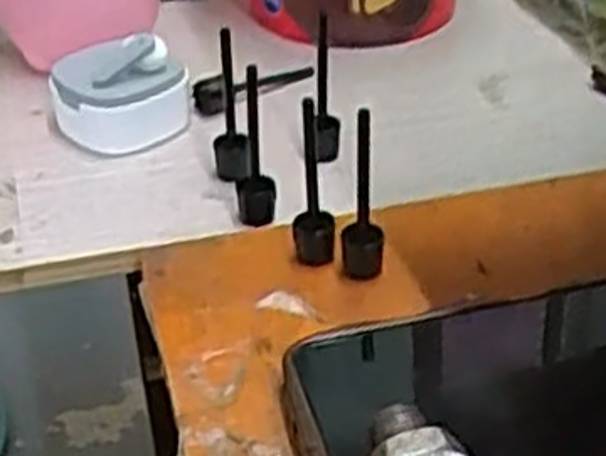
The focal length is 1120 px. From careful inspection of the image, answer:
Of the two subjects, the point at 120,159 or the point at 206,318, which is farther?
the point at 120,159

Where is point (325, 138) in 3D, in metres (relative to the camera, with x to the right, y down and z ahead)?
(0.009, -0.036, 0.458)

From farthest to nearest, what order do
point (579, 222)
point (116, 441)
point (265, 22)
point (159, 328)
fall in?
point (116, 441), point (265, 22), point (579, 222), point (159, 328)

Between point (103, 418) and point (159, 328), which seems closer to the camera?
point (159, 328)

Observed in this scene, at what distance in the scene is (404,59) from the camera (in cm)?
54.4

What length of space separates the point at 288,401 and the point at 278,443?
1.3 centimetres

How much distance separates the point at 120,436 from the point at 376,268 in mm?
935

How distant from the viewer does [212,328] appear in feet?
1.229

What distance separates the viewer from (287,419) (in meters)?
0.333

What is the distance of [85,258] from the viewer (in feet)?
1.345

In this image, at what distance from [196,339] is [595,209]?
0.159 meters

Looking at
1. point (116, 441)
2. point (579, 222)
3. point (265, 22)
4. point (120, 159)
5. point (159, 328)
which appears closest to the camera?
point (159, 328)

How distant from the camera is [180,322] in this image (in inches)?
14.75

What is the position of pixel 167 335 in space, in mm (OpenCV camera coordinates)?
(-45, 36, 369)

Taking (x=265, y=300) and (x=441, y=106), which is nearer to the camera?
(x=265, y=300)

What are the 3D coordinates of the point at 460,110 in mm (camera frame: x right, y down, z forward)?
(71, -53, 507)

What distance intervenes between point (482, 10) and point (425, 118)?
84mm

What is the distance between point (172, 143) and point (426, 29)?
15.6 cm

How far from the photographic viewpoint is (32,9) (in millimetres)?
554

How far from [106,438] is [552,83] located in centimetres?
88.6

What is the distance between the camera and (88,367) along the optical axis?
1.398m

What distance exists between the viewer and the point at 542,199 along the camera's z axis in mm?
427

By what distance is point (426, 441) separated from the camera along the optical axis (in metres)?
0.228
